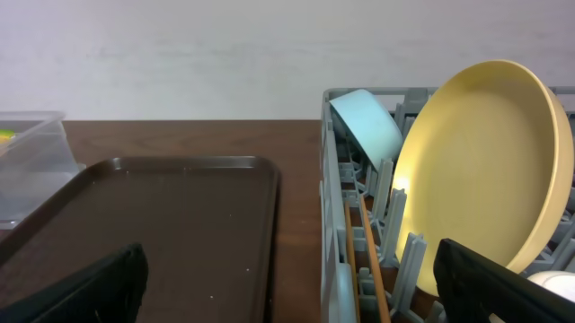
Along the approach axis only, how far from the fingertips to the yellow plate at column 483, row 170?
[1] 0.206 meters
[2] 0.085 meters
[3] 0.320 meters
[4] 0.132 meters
4
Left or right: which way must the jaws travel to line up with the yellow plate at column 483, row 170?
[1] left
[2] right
2
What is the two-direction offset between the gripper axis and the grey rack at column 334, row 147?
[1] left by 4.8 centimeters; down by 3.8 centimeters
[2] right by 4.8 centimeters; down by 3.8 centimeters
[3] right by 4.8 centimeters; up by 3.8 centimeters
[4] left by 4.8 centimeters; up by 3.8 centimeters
2
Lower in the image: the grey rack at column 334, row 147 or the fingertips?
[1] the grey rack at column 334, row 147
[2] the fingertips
2
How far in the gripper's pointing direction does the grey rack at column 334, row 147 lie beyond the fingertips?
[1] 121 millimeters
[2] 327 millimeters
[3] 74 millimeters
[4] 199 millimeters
4
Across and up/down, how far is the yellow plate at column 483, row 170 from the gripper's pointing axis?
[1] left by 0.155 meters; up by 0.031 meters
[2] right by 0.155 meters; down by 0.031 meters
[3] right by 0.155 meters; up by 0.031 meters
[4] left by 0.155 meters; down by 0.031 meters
2
